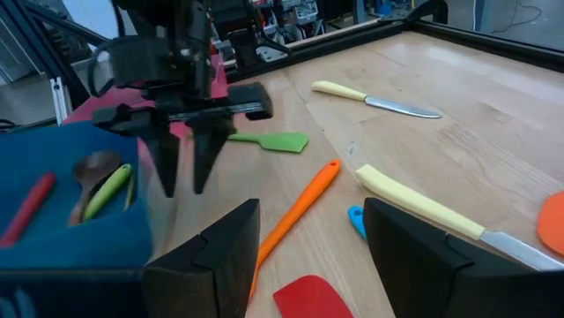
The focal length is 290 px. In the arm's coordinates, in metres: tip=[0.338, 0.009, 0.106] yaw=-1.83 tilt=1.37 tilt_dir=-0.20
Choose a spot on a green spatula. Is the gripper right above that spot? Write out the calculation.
Green spatula: pixel (274, 140)
Where the gripper would land: below the image
Offset right in the image ≈ -0.049 m
Offset up in the image ≈ 0.248 m
Image right, in the arm's axes = (cos(yaw), sin(yaw)) = (cos(-1.83), sin(-1.83)) = (-0.256, -0.967)
Image up, in the arm's axes = (-sin(yaw), cos(yaw)) = (0.967, -0.256)
Move = offset right · image right + offset up · image up = -0.049 · (-0.256, -0.967) + 0.248 · (0.967, -0.256) = (0.252, -0.016) m
Goal = tip + move = (0.338, 0.009) + (0.252, -0.016) = (0.590, -0.007) m
Length of the move = √(0.252² + (-0.016)²) = 0.253 m
Lined up (within 0.02 m)? 0.253 ≥ 0.02, so no
